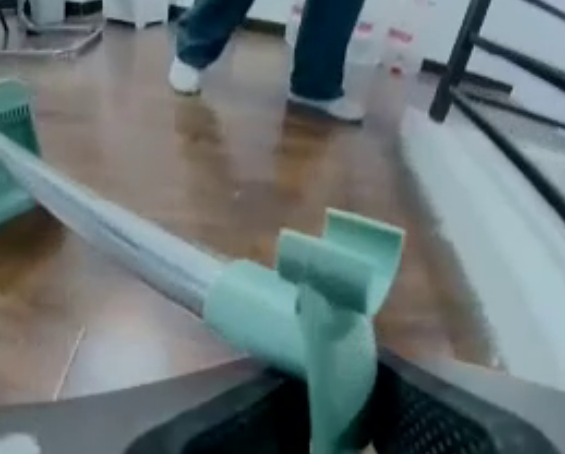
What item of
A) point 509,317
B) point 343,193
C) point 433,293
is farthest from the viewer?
point 343,193

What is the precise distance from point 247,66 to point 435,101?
2.655ft

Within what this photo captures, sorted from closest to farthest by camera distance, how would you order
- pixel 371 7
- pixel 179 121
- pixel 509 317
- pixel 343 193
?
pixel 509 317 < pixel 343 193 < pixel 179 121 < pixel 371 7

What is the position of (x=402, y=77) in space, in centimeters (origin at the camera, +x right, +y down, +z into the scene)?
(65.6, -84.4, 165.6)

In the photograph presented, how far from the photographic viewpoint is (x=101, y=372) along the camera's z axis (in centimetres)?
39.4

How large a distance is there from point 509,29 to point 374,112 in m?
1.561

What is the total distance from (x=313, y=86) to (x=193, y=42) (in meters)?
0.402

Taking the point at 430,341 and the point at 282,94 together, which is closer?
the point at 430,341

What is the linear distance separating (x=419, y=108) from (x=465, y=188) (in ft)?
2.650

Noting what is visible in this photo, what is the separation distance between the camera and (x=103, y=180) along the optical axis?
2.146ft

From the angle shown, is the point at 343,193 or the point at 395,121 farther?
the point at 395,121

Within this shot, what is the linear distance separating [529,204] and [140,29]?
192.1 cm

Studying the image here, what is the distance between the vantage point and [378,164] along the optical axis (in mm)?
852

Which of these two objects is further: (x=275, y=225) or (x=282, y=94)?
(x=282, y=94)

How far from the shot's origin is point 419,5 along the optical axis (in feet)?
4.989

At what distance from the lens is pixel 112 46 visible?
50.91 inches

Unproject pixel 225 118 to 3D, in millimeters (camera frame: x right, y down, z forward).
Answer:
(-167, -303, 919)

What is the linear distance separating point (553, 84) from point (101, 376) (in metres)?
0.833

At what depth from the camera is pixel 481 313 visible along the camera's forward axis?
514 mm

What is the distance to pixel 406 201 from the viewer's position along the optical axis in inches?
29.21

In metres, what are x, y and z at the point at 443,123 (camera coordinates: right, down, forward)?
(0.504, -0.327, 0.926)

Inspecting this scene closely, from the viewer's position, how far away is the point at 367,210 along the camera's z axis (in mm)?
699

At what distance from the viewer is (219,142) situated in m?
0.816
